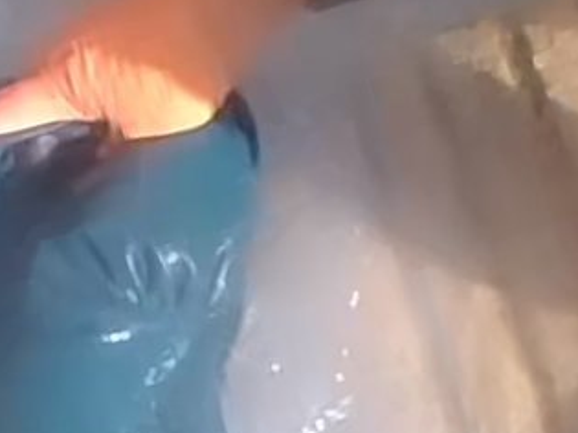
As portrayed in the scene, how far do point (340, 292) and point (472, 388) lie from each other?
2.89 inches

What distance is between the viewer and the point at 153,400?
528 mm

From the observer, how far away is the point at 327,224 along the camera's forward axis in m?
0.56

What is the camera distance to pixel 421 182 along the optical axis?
57.0cm

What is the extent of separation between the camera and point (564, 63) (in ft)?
1.89

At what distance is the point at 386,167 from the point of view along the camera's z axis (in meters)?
0.57

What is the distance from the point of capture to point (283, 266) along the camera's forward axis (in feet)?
1.82

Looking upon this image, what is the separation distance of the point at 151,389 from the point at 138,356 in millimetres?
15

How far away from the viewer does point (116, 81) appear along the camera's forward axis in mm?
526

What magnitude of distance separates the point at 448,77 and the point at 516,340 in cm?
12.7

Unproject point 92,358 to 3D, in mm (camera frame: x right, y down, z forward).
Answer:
(-84, 61, 530)

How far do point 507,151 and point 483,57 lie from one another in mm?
51

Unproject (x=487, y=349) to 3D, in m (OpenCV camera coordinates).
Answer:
(0.089, 0.060, 0.557)

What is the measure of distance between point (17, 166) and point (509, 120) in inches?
8.73

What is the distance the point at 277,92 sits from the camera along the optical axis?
1.913 ft

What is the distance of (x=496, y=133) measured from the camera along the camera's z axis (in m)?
0.57

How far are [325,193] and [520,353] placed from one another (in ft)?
0.37

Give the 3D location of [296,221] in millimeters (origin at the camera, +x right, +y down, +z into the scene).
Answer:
(3, 2, 560)
